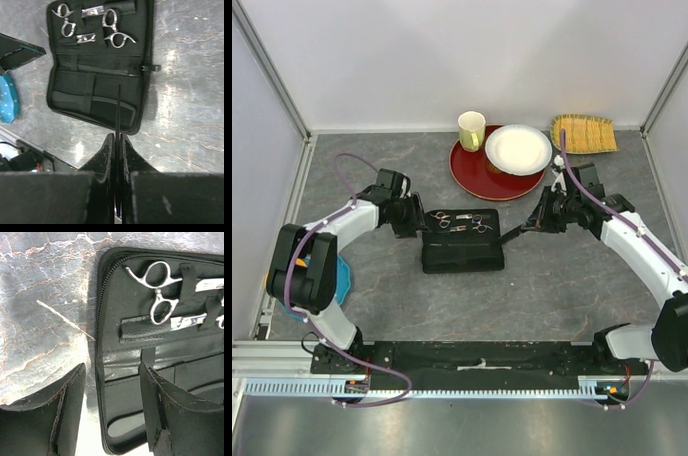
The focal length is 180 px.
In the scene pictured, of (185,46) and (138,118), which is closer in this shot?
(185,46)

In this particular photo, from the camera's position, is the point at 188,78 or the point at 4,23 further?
the point at 4,23

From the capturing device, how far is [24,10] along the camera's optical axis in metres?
0.413

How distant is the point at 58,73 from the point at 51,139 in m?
0.203

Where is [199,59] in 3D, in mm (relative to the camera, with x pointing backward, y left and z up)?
(-228, -112, 67)

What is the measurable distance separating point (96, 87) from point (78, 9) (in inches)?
5.18

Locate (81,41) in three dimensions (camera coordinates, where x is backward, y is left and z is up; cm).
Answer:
(-32.4, 5.4, 12.4)

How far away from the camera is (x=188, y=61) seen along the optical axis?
237mm

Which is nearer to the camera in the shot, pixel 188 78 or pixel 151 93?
pixel 188 78

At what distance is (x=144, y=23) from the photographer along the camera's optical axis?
0.816 feet

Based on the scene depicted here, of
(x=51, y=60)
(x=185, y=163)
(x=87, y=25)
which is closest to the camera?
(x=185, y=163)

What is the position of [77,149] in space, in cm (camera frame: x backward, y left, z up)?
(-45.0, 8.4, -9.3)

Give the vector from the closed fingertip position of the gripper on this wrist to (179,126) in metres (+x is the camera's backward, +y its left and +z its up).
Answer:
(-0.122, -0.097, 0.000)

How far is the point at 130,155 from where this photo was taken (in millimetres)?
97

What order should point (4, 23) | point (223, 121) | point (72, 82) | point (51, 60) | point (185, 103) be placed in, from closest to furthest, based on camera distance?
point (223, 121) < point (185, 103) < point (72, 82) < point (51, 60) < point (4, 23)

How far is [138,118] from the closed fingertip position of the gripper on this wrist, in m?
0.146

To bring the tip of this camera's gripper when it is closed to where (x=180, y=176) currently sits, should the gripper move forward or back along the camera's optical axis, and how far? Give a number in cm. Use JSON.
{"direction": "back", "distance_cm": 11.6}

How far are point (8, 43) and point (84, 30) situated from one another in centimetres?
12.5

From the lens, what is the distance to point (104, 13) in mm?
277

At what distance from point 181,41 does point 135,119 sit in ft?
0.434

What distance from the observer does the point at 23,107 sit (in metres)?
0.551

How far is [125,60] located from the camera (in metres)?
0.285

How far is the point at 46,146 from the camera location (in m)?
0.537

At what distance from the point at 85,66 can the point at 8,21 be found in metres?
0.280

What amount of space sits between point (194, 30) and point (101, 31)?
13.7 cm

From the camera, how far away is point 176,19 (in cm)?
23.0

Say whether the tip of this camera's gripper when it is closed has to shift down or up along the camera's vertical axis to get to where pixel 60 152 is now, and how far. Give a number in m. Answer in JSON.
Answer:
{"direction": "down", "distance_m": 0.089}
